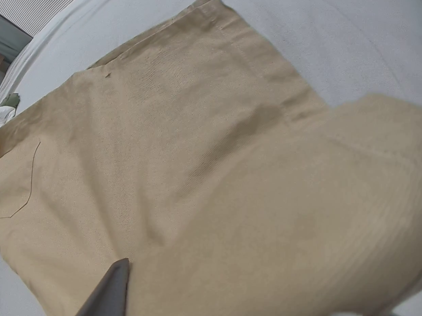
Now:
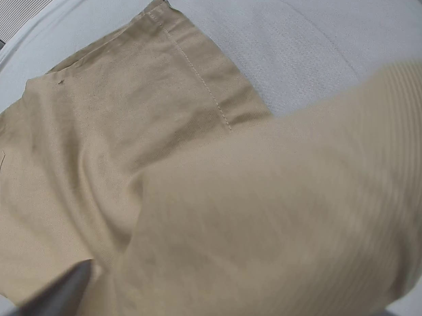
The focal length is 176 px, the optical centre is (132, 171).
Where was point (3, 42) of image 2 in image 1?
[30, 36]
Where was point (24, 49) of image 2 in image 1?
[57, 42]
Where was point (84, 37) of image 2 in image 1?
[125, 29]
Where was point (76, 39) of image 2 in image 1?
[116, 31]
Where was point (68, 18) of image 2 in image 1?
[104, 11]
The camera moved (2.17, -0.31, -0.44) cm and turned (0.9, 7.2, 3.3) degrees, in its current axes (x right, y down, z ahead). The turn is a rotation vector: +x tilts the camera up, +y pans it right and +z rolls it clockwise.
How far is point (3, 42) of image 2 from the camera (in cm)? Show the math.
Match in image 1: (30, 36)
Lens distortion: too large to triangulate
Depth by eye: about 88.3 cm
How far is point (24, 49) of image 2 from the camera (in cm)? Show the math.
Match in image 1: (57, 42)
Lens distortion: too large to triangulate
Depth by eye: about 39.2 cm
